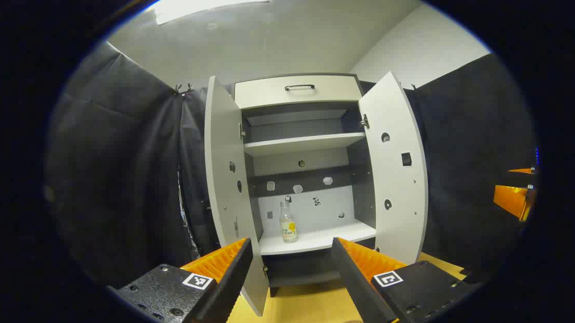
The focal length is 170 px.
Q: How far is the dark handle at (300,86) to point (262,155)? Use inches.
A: It's about 15.7 inches.
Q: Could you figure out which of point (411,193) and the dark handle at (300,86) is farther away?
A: It's the dark handle at (300,86).
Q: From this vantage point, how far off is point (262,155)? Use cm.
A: Around 78.4 centimetres.
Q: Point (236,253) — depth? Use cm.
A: That's 11.4 centimetres.
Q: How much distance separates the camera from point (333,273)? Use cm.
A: Estimated at 51.3 centimetres.
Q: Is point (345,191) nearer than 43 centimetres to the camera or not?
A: No.
